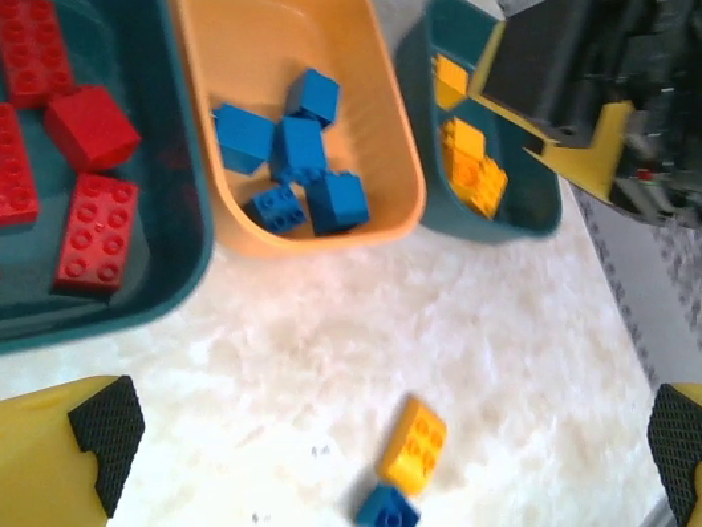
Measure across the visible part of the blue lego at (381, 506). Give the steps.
Actual size ≈ 3.5 cm
Edge pixels: (360, 506), (412, 506)
Size in pixels = 412 - 360 = 52 px
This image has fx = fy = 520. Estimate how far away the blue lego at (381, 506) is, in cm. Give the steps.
Distance from the camera = focal length × actual size / size in pixels = 520 × 3.5 / 52 = 35.0 cm
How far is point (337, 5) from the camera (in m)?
0.440
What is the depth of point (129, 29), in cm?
33.4
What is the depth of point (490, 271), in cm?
51.5
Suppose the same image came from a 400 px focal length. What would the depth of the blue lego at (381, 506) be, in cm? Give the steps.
Distance from the camera = focal length × actual size / size in pixels = 400 × 3.5 / 52 = 26.9 cm
